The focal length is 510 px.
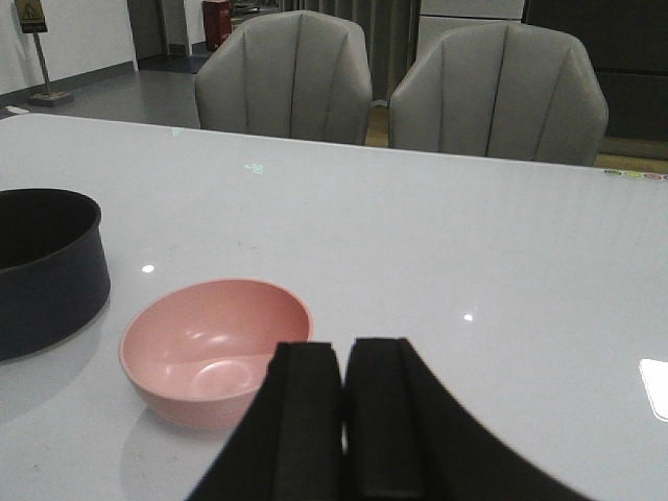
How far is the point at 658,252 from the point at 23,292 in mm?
636

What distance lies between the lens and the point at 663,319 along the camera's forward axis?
0.48m

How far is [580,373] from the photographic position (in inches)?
16.38

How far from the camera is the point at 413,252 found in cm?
58.3

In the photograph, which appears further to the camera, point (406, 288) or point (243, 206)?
point (243, 206)

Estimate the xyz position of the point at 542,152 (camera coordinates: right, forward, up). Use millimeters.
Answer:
(483, 1184, 196)

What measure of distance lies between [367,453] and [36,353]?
42.5 centimetres

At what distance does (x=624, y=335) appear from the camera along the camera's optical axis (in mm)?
459

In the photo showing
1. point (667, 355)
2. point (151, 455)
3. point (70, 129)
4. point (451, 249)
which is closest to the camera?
point (151, 455)

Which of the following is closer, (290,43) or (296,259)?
(296,259)

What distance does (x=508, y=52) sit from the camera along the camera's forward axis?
1205mm

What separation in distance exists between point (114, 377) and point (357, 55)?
3.476 feet

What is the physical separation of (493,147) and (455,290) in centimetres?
82.7

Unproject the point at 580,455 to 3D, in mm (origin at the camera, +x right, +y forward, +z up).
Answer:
(167, 347, -145)

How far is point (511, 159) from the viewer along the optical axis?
1.23 m

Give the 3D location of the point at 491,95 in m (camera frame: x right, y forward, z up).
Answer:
(0.381, 1.230, 0.340)

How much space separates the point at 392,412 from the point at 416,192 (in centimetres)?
65.5

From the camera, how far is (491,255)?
57.8 cm

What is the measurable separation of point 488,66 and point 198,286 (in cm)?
103.7

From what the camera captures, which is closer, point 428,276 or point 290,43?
point 428,276

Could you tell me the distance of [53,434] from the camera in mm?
355

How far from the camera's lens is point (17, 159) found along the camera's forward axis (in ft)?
2.71

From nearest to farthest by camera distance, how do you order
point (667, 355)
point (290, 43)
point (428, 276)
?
point (667, 355) → point (428, 276) → point (290, 43)
